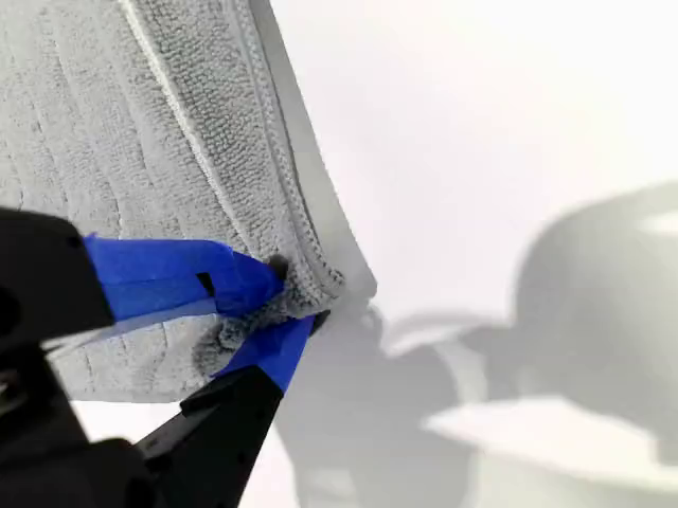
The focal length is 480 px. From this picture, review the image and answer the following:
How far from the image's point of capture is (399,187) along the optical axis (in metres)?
0.11

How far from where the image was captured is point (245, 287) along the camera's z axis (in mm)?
119

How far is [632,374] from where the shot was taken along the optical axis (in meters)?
0.11

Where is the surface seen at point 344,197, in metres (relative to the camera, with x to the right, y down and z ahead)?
(0.000, -0.014, 0.119)

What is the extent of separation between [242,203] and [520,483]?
0.11 metres

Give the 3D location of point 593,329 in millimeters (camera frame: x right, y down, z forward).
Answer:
(56, 17, 107)

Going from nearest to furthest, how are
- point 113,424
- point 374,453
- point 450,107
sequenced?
point 450,107
point 374,453
point 113,424

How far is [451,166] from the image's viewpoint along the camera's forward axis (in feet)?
0.35

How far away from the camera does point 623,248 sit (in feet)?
0.33

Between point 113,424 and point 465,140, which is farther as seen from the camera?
point 113,424

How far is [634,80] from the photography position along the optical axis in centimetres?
9.5

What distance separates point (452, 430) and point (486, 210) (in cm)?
5.8

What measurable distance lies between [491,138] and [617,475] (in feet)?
0.28

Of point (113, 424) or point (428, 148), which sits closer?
point (428, 148)

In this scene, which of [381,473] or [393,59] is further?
[381,473]

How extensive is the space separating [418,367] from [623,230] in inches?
2.20

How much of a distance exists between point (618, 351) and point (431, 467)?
5.6 cm

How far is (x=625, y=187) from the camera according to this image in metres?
0.10

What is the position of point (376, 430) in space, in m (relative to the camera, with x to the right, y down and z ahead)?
(0.009, 0.048, 0.130)

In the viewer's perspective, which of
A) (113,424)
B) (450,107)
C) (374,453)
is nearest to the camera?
(450,107)

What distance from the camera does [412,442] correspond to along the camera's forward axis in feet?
0.42

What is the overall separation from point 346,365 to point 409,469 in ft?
0.11

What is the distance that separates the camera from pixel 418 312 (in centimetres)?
11.8
